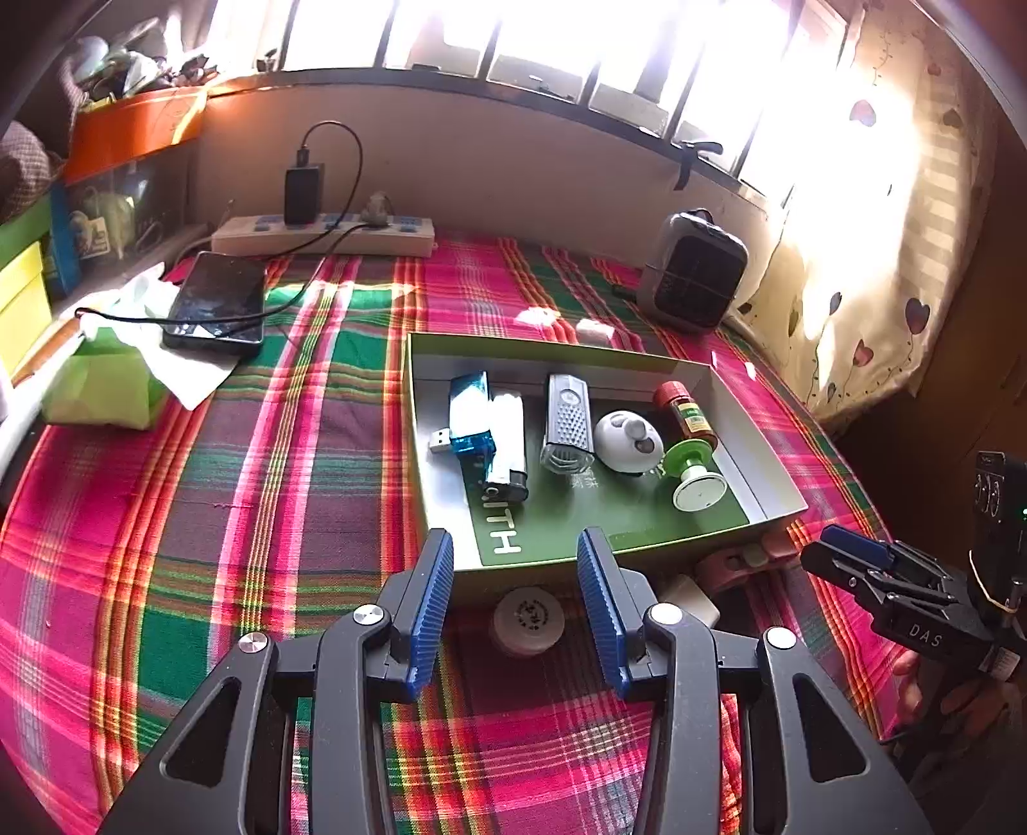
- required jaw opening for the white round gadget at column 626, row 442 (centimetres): 4.4
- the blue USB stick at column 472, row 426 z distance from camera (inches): 7.9
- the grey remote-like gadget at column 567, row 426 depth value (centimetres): 21.5
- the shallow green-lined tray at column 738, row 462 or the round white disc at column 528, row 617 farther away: shallow green-lined tray
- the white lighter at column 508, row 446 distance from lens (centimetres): 21.1
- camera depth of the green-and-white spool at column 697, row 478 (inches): 8.1
